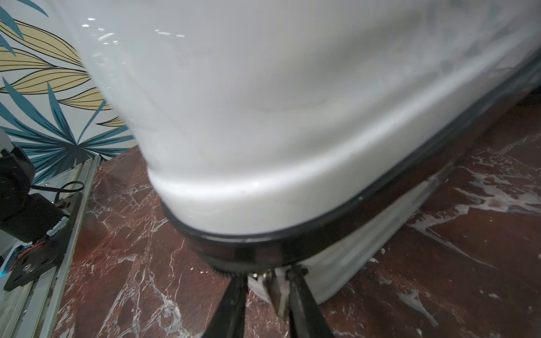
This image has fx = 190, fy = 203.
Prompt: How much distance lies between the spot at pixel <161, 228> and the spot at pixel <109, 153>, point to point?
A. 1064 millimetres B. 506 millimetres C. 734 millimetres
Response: B

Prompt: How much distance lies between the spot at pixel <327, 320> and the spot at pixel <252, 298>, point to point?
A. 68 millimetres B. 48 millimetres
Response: A

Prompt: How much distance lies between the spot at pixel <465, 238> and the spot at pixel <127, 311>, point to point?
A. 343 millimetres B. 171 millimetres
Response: A

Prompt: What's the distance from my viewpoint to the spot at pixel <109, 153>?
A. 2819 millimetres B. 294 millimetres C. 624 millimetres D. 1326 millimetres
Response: C

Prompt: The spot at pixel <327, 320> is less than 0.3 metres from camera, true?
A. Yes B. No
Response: A

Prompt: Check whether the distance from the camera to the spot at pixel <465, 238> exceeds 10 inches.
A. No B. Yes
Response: A

